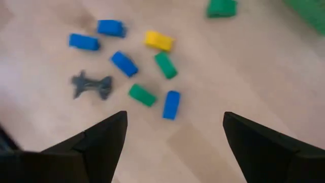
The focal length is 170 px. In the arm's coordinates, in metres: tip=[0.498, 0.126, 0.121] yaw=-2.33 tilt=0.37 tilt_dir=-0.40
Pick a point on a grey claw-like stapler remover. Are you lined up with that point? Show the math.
Grey claw-like stapler remover: at (91, 84)
Where the gripper would land: (181, 103)
Gap right in the image ≈ -0.132 m
Gap up in the image ≈ 0.025 m
Image right, in the arm's axes = (cos(yaw), sin(yaw)) = (cos(-2.33), sin(-2.33)) = (-0.688, -0.725)
Image up, in the arm's axes = (-sin(yaw), cos(yaw)) = (0.725, -0.688)
Move = gap right × image right + gap up × image up = -0.132 × (-0.688, -0.725) + 0.025 × (0.725, -0.688) = (0.109, 0.079) m
Target = tip + move = (0.498, 0.126) + (0.109, 0.079) = (0.607, 0.205) m
Length of the move = √(0.109² + 0.079²) = 0.135 m
Lined up (within 0.02 m)? 0.135 ≥ 0.02, so no
